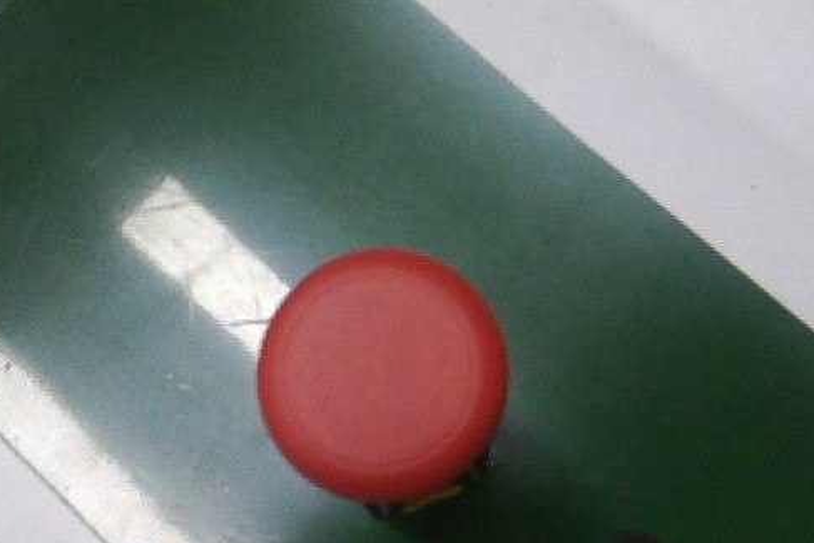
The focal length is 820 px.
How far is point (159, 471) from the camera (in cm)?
19.6
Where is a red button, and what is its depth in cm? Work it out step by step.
Position in the image: (383, 358)
Endpoints: (327, 488), (439, 263)
Size in the image = sqrt((439 - 327)^2 + (488 - 263)^2) = 251 px
Real size: about 3.3 cm
Distance from the camera = focal length * real size / size in the image = 820 * 3.3 / 251 = 10.8 cm
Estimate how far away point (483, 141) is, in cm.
20.3
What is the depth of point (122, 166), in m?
0.209
